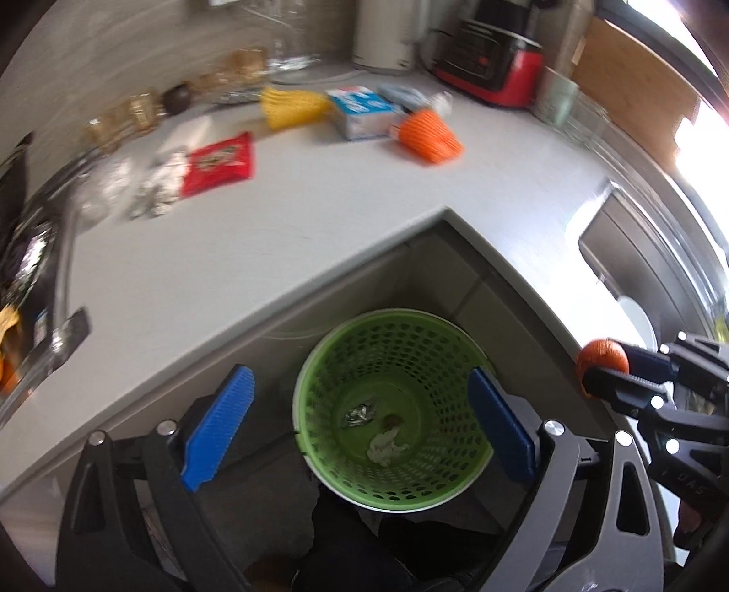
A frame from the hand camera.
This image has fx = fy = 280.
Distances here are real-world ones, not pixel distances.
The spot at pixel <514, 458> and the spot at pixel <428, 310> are 370mm apart.
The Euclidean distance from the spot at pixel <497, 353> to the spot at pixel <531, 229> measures 166mm.
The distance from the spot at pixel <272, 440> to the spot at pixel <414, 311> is 767mm.
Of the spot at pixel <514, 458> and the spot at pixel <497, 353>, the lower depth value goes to the spot at pixel <514, 458>.
